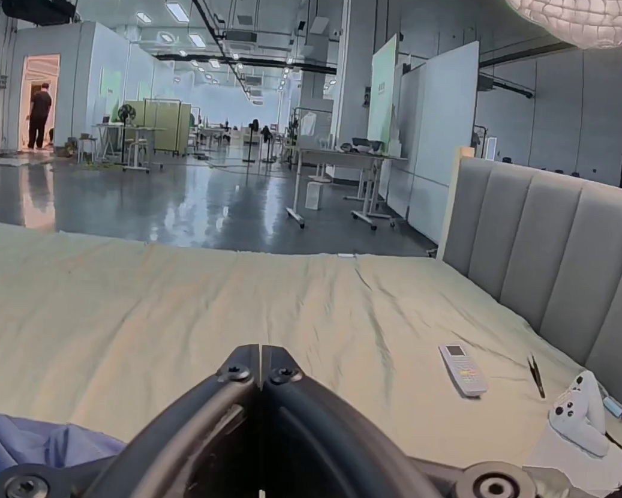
(1) Give the depth of the surface at (108, 177) relative to the camera. Tell me briefly.
Solution: The camera sees the surface at (108, 177) at a depth of 13.9 ft.
(2) Give the depth of the surface at (289, 18) relative to the camera. Tell me briefly.
Solution: The camera sees the surface at (289, 18) at a depth of 21.4 ft.
(3) Give the depth of the surface at (47, 121) relative to the camera. Tell me briefly.
Solution: The camera sees the surface at (47, 121) at a depth of 17.6 ft.
(4) Give the depth of the surface at (279, 247) relative to the camera. Tell me briefly.
Solution: The camera sees the surface at (279, 247) at a depth of 8.4 ft.
(5) Give the depth of the surface at (408, 345) relative to the camera. Tell me briefly.
Solution: The camera sees the surface at (408, 345) at a depth of 2.1 ft.
(6) Give the depth of the surface at (457, 140) relative to the camera. Tell me briefly.
Solution: The camera sees the surface at (457, 140) at a depth of 8.6 ft.
(7) distance from camera to the surface at (171, 295)? Tell me briefly.
Solution: The z-distance from the camera to the surface at (171, 295) is 2.2 ft.
